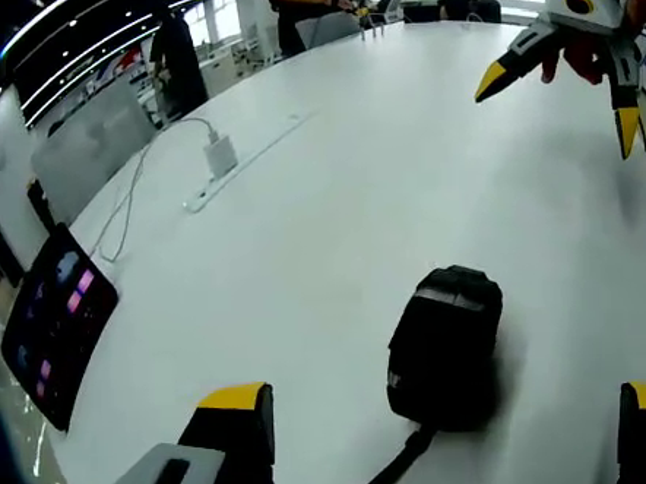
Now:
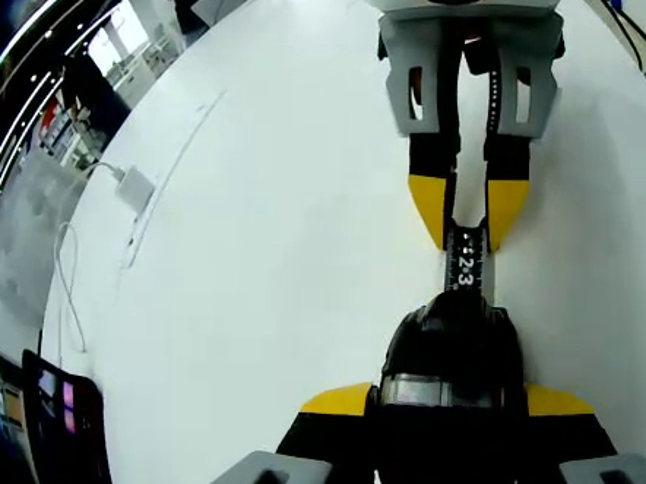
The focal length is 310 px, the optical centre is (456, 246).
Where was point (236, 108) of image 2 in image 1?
[325, 129]
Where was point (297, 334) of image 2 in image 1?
[340, 298]
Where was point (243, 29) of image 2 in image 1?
[338, 64]
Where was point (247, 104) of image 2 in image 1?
[336, 130]
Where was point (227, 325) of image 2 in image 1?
[280, 278]
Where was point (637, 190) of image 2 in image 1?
[625, 265]
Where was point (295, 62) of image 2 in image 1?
[383, 110]
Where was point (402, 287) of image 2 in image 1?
hidden
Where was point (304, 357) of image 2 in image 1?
[340, 315]
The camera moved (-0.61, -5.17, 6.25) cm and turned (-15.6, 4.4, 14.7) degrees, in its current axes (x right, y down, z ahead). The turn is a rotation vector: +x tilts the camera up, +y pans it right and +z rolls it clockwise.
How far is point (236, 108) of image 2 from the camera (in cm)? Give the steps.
In image 1: (325, 129)
Lens distortion: too large to triangulate
Depth ≈ 30.2 cm
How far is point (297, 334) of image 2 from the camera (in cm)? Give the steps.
In image 1: (340, 298)
Lens distortion: too large to triangulate
Depth ≈ 17.0 cm
